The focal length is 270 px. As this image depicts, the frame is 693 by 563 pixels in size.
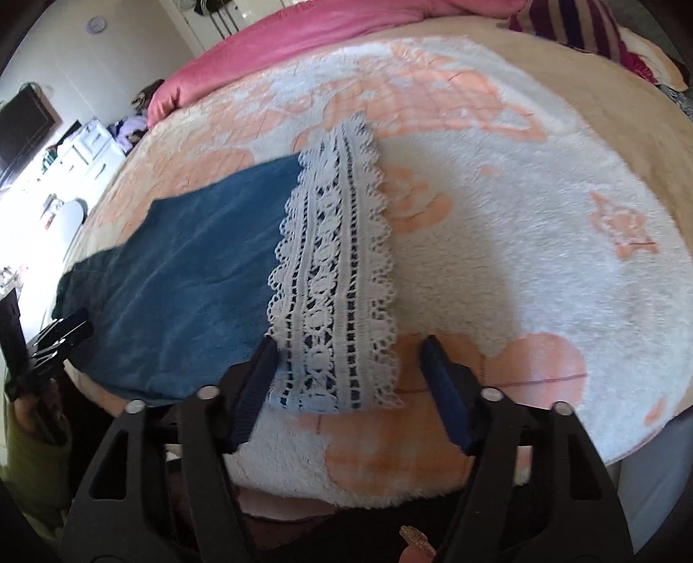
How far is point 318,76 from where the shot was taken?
366mm

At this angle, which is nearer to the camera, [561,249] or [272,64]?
[561,249]

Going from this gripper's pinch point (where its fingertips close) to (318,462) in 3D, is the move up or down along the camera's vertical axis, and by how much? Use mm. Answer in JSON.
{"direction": "down", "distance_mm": 57}

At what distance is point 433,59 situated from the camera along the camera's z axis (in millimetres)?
270

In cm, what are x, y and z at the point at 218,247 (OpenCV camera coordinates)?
(-9.9, -2.2, 18.7)

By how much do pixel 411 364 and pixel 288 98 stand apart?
408mm

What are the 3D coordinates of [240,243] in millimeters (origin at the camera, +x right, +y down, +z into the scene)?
(-77, -23, 181)

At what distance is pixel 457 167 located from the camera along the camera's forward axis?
16.0 cm

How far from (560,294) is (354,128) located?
0.575 ft

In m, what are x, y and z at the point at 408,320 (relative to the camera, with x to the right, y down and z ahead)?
(0.029, 0.021, 0.121)

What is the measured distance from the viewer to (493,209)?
13.4 cm

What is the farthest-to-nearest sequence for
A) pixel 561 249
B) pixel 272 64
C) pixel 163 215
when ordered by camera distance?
pixel 272 64, pixel 163 215, pixel 561 249

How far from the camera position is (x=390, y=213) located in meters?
0.155

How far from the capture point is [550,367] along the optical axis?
0.088 metres

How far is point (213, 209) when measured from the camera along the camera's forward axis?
21.6 centimetres

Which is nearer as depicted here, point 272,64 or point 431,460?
point 431,460

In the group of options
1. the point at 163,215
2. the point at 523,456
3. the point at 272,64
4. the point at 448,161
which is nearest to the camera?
the point at 523,456

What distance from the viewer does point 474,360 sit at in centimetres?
10.2

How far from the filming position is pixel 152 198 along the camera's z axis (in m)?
0.330

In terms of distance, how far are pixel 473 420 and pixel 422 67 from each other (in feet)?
1.257

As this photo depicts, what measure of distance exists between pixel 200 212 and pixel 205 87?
794 millimetres

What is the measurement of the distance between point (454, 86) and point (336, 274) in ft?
0.852

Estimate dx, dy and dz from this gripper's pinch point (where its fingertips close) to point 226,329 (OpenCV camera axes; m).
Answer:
(-0.074, -0.004, 0.019)

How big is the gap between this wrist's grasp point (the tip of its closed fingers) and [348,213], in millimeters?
70

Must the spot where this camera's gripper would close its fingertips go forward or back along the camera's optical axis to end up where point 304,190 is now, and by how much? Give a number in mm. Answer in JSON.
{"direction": "forward", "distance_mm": 41}

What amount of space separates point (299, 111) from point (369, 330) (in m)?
0.314

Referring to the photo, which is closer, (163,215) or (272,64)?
(163,215)
